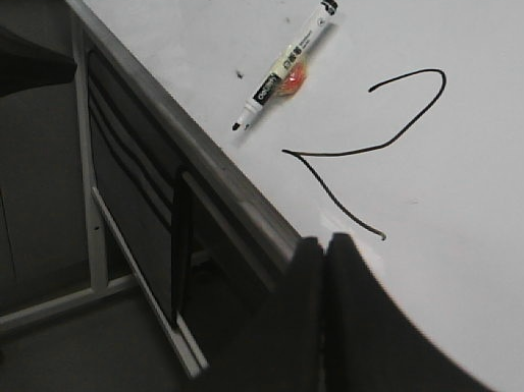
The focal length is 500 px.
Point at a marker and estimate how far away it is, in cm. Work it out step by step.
Location: (313, 28)
Opposite edges: (234, 129), (333, 1)
Size in the image = √((333 − 234)² + (129 − 1)²) = 162 px
Actual size ≈ 13.4 cm
Distance from the camera = focal length × actual size / size in the image = 500 × 13.4 / 162 = 41.4 cm
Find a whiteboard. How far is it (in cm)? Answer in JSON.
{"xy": [508, 201], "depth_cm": 29.6}
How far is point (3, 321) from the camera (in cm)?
116.9
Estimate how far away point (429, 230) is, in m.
0.312
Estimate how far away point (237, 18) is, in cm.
51.1
